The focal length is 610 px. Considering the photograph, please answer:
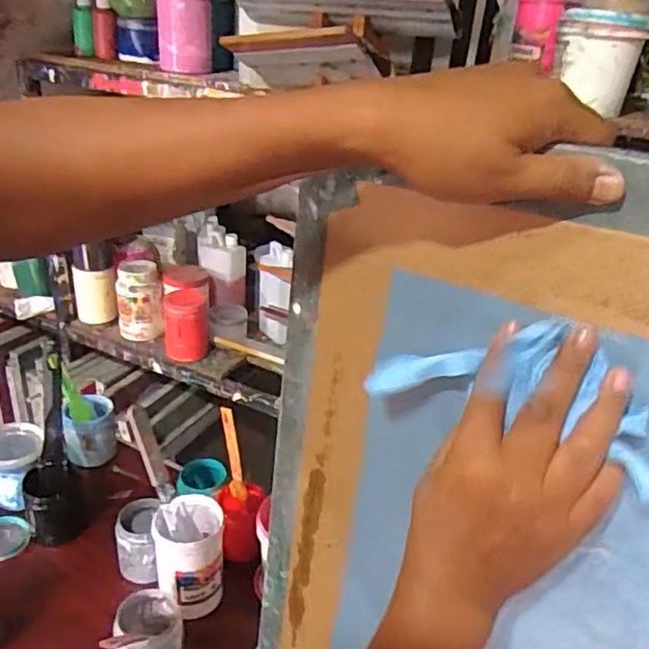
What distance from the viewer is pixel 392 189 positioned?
0.353m

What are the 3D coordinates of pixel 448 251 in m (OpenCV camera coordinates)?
(0.070, -0.041, 0.345)

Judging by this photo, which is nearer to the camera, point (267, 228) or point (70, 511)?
point (70, 511)

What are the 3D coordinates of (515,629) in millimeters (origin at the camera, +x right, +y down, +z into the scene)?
(124, 198, 392)

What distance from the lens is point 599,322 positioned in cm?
30.7

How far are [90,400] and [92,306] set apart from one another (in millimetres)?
358

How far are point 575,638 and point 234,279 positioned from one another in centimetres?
113.6

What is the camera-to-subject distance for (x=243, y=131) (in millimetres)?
302

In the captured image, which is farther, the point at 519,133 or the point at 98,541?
the point at 98,541

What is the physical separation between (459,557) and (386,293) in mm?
157

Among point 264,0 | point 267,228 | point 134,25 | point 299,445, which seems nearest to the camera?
point 299,445

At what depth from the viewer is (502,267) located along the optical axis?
13.02 inches

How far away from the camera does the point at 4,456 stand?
94.0 cm

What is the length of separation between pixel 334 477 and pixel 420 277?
171 millimetres

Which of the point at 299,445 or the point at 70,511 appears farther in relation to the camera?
the point at 70,511

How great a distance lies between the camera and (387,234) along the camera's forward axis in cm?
36.1

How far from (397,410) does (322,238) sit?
12.2 centimetres

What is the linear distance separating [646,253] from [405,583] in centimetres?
20.5

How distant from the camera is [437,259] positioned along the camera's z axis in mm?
350

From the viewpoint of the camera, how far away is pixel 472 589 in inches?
12.14

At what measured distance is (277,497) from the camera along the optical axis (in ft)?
1.598

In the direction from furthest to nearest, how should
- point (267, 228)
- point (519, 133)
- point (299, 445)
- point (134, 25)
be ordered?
point (267, 228), point (134, 25), point (299, 445), point (519, 133)

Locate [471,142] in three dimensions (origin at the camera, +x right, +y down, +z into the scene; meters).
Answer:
(0.068, -0.085, 0.285)
